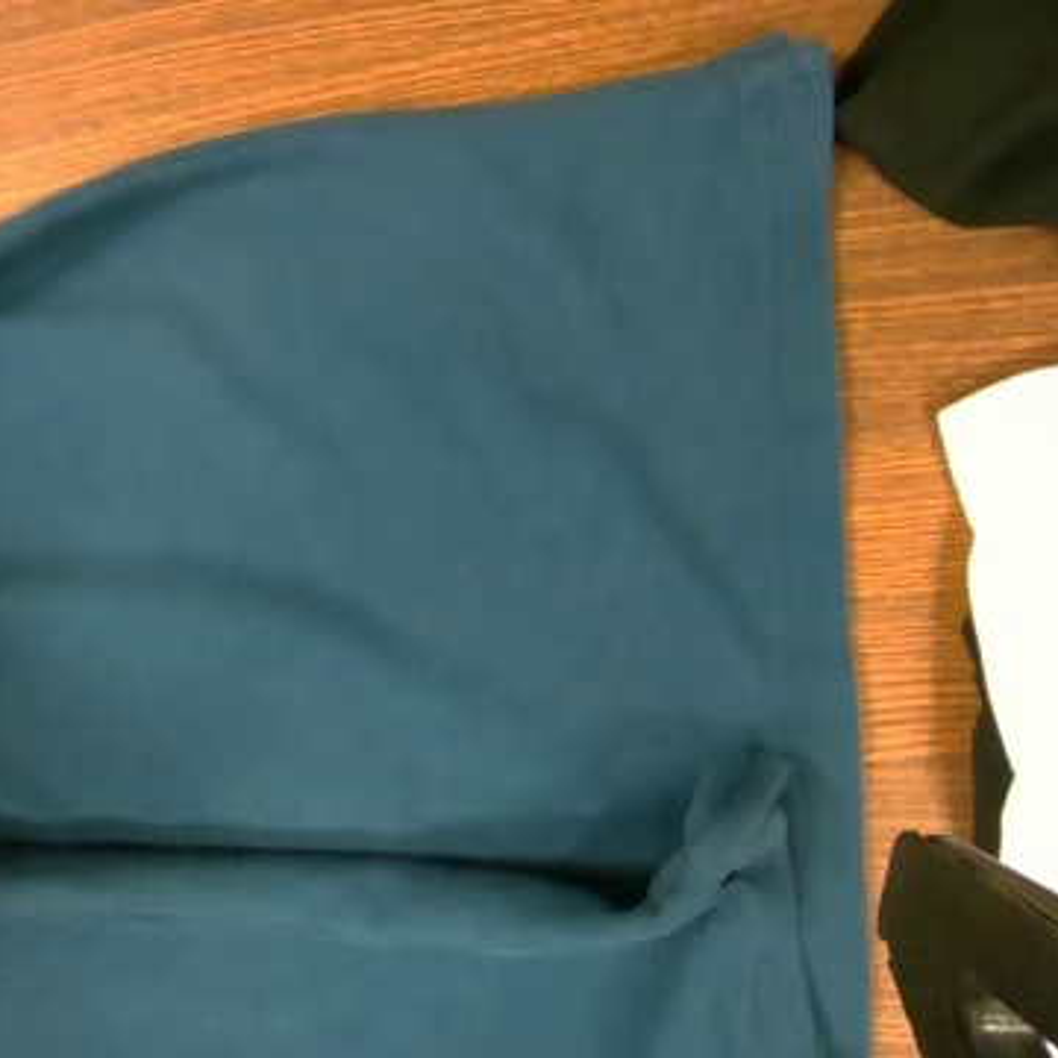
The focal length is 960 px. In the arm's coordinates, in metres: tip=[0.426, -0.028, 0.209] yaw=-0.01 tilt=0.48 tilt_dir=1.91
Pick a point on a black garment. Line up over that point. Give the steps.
Black garment: pixel (997, 89)
Spot straight below the gripper: (568, 646)
Offset right in the image ≈ 0.123 m
Offset up in the image ≈ 0.165 m
Image right, in the arm's axes = (cos(yaw), sin(yaw)) = (cos(-0.01), sin(-0.01)) = (1.000, -0.010)
Image up, in the arm's axes = (-sin(yaw), cos(yaw)) = (0.010, 1.000)
Move = offset right × image right + offset up × image up = 0.123 × (1.000, -0.010) + 0.165 × (0.010, 1.000) = (0.125, 0.164) m
Goal = tip + move = (0.426, -0.028) + (0.125, 0.164) = (0.551, 0.136) m
Distance to move = √(0.125² + 0.164²) = 0.206 m
Already lined up (within 0.02 m)? 0.206 ≥ 0.02, so no
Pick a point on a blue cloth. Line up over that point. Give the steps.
Blue cloth: pixel (239, 556)
Spot straight below the gripper: (568, 646)
Offset right in the image ≈ -0.115 m
Offset up in the image ≈ 0.029 m
Image right, in the arm's axes = (cos(yaw), sin(yaw)) = (cos(-0.01), sin(-0.01)) = (1.000, -0.010)
Image up, in the arm's axes = (-sin(yaw), cos(yaw)) = (0.010, 1.000)
Move = offset right × image right + offset up × image up = -0.115 × (1.000, -0.010) + 0.029 × (0.010, 1.000) = (-0.115, 0.030) m
Goal = tip + move = (0.426, -0.028) + (-0.115, 0.030) = (0.311, 0.002) m
Distance to move = √((-0.115)² + 0.030²) = 0.119 m
Already lined up (within 0.02 m)? 0.119 ≥ 0.02, so no
